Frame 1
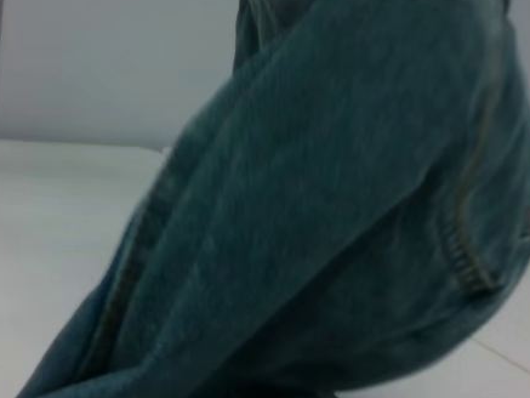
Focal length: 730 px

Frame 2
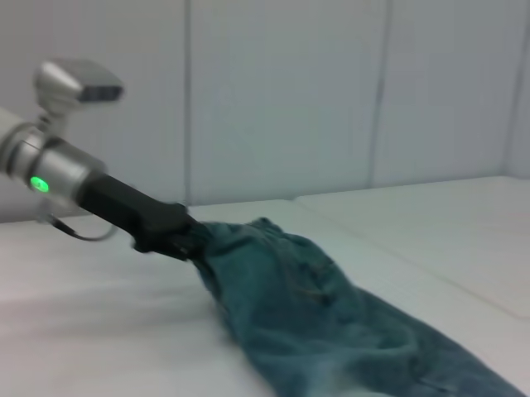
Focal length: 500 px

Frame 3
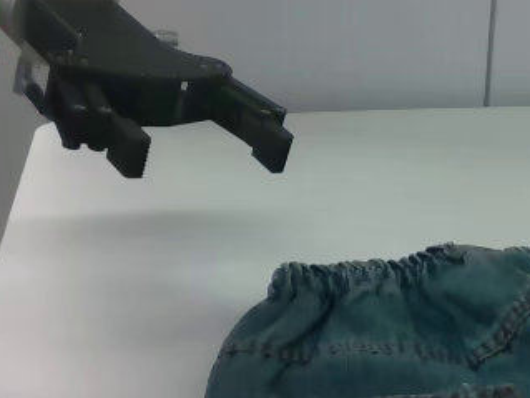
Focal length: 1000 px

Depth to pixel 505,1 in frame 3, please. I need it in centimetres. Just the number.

85.2

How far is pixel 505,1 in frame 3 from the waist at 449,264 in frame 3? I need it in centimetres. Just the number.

39.6

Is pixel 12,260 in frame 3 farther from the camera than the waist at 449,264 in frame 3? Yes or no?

Yes.

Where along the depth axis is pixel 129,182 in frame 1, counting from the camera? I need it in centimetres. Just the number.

71.3

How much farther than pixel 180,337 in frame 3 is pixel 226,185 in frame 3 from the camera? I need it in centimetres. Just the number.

19.4

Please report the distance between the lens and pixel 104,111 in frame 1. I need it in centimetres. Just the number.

81.5

